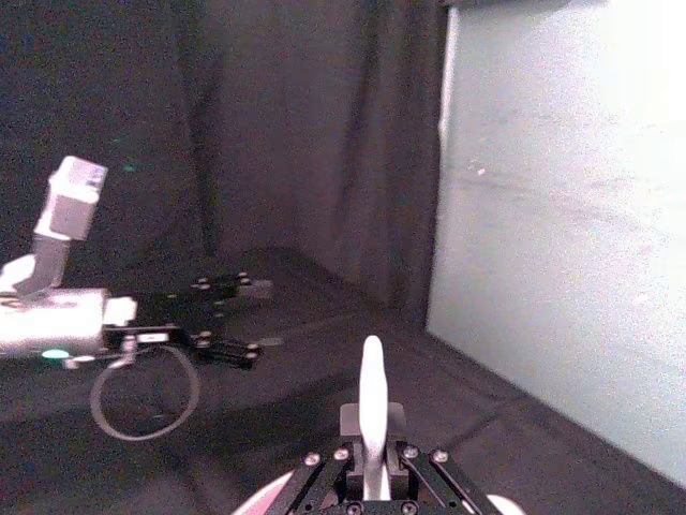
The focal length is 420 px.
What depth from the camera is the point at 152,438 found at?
0.40 meters

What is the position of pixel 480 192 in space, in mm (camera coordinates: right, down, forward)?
(267, -127, 814)

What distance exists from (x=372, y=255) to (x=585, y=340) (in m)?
0.43

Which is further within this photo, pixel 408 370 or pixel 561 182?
pixel 561 182

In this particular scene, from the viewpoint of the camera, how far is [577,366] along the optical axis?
2.377 ft

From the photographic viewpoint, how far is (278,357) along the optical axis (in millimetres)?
526

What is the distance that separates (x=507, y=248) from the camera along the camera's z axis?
2.585ft

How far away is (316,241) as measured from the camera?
0.90 meters

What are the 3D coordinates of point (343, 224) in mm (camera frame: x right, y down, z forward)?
(2, -71, 892)

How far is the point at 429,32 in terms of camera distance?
76.7cm

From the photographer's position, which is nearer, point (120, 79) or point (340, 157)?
point (120, 79)

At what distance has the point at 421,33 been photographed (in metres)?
0.77

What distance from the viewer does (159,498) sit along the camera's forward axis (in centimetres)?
34.0

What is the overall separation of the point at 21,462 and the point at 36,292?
0.17 m

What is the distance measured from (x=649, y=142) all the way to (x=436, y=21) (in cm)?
41.2

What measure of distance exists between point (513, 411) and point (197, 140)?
0.64m

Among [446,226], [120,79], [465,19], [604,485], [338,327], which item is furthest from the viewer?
[446,226]

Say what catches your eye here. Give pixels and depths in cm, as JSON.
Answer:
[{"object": "spoon handle", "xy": [372, 393], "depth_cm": 14.2}]
